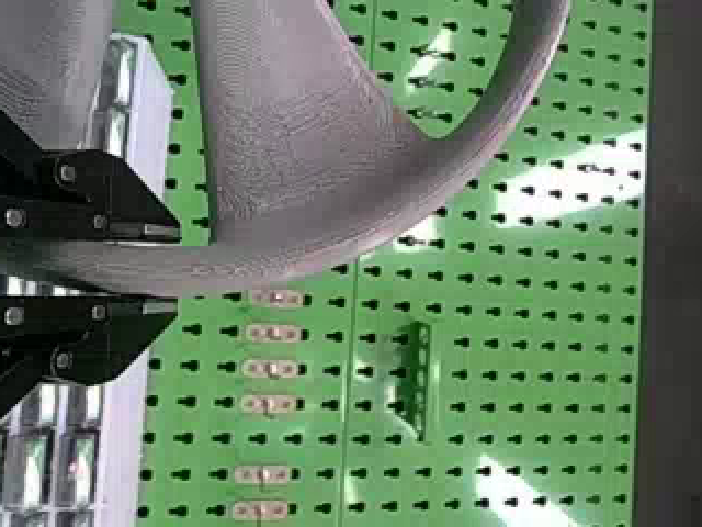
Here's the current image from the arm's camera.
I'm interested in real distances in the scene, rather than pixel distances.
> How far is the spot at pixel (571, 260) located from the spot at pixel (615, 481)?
The 3D distance between the spot at pixel (571, 260) and the spot at pixel (615, 481) comes to 37.5cm.
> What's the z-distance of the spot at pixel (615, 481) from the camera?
The depth of the spot at pixel (615, 481) is 75.8cm.
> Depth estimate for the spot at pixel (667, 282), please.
Relative to the camera, the spot at pixel (667, 282) sits at a depth of 87.1cm.
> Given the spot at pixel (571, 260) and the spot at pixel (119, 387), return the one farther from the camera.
Checking the spot at pixel (571, 260) against the spot at pixel (119, 387), the farther from the camera turns out to be the spot at pixel (571, 260).
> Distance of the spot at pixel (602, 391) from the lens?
The spot at pixel (602, 391) has a depth from the camera of 76.2cm.
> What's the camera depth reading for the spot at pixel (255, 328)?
The distance from the camera to the spot at pixel (255, 328) is 67.6cm.
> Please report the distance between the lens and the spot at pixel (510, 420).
The spot at pixel (510, 420) has a depth from the camera of 73.4cm.
